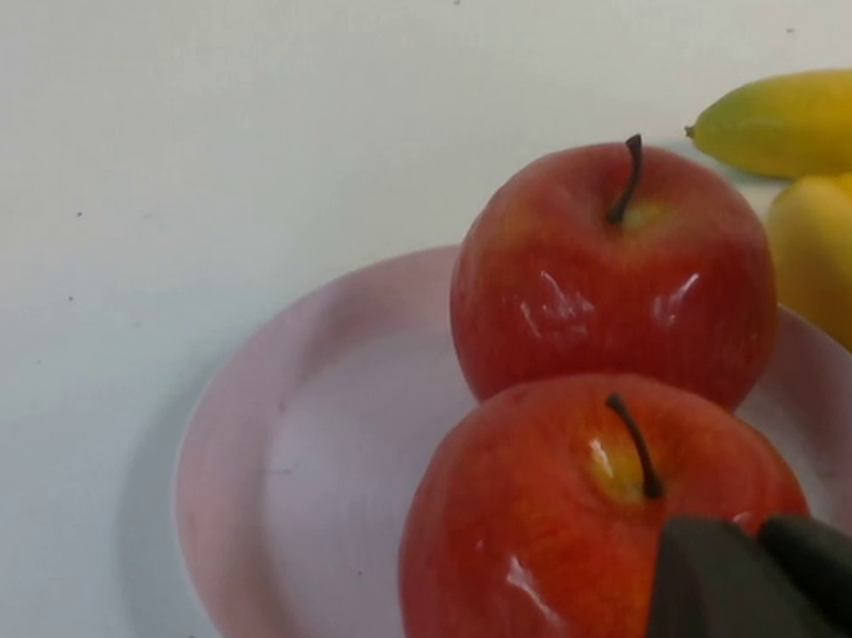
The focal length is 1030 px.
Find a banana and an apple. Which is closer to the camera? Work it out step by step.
Banana: pixel (813, 121), depth ≈ 36.0 cm
Apple: pixel (615, 258), depth ≈ 22.7 cm
Compare the depths: 22.7 < 36.0
Closer: apple
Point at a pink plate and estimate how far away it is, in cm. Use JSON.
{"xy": [316, 429], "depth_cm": 29.8}
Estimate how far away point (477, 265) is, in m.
0.25
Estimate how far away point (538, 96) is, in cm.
43.3
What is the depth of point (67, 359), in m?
0.33
